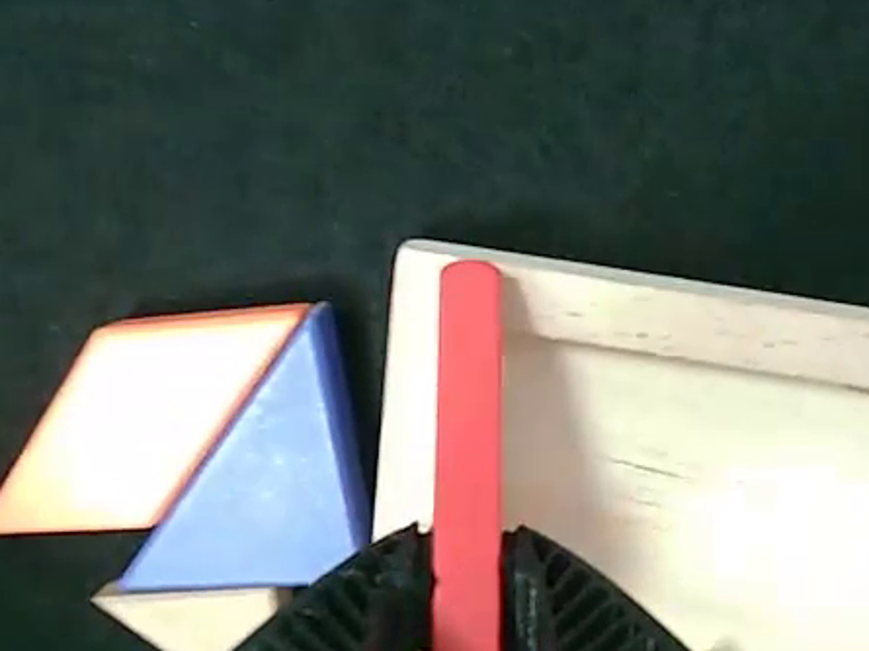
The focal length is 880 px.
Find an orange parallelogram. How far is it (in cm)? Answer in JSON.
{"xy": [137, 419], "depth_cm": 15.0}
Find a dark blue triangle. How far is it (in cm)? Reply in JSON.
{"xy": [262, 479], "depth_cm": 15.0}
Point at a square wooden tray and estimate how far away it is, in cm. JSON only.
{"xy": [784, 352], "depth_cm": 13.5}
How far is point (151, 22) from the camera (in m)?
0.134
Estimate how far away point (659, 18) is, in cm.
12.4
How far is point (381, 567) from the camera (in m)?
0.120
